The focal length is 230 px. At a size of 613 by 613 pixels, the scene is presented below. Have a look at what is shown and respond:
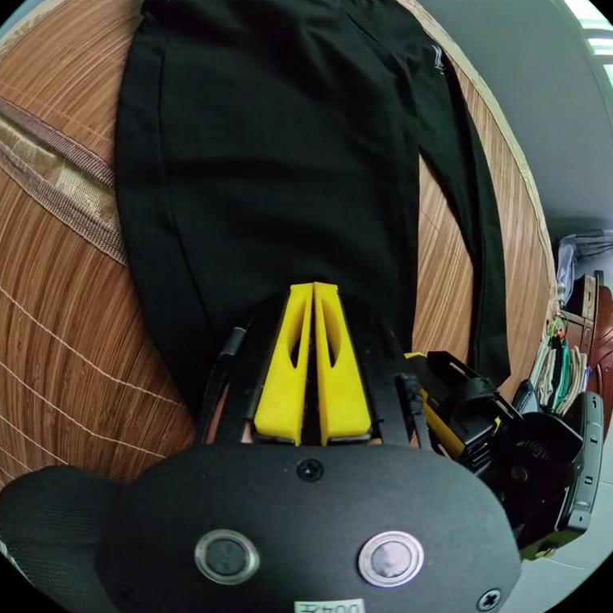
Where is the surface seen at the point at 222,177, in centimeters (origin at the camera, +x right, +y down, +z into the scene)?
(-5.7, -8.5, 13.1)

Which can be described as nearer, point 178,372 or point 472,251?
point 178,372

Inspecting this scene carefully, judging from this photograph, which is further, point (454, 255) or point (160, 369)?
point (454, 255)

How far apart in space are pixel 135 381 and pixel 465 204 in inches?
16.29

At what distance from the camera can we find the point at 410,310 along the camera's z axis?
0.728 feet

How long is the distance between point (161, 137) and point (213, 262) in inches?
3.82

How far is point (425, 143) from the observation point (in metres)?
0.202

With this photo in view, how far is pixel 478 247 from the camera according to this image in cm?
27.1

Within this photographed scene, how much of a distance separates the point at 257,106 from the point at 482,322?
0.408 metres

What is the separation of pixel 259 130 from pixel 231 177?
0.146 ft

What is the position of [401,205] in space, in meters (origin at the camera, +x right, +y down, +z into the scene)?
(0.091, -0.096, 0.192)

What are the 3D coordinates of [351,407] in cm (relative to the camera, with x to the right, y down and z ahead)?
(1.4, 3.3, 6.8)

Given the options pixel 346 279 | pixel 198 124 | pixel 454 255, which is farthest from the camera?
pixel 454 255

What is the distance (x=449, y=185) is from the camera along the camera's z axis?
0.756 ft

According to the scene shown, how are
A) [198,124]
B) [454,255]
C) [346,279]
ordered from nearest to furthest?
[198,124]
[346,279]
[454,255]

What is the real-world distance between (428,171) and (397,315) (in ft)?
0.592

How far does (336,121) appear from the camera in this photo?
0.504ft

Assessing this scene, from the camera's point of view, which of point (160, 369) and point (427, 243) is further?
point (427, 243)

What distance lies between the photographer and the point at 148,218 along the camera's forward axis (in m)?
0.116

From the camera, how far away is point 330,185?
0.164m

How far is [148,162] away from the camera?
0.108 meters

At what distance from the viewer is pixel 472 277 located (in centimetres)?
28.3

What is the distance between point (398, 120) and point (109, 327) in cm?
30.2
